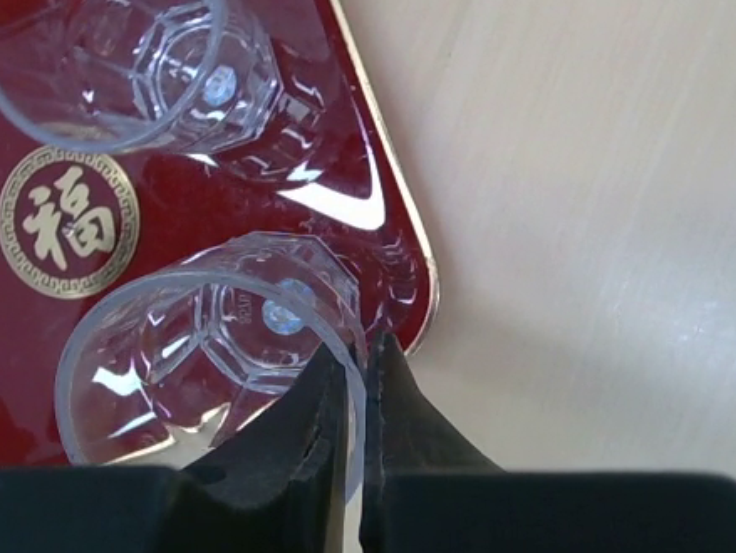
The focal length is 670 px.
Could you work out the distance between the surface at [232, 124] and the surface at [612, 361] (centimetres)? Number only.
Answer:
14.3
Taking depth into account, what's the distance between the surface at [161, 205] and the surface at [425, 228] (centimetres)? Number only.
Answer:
9.0
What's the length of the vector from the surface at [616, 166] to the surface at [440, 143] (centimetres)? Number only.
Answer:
5.6
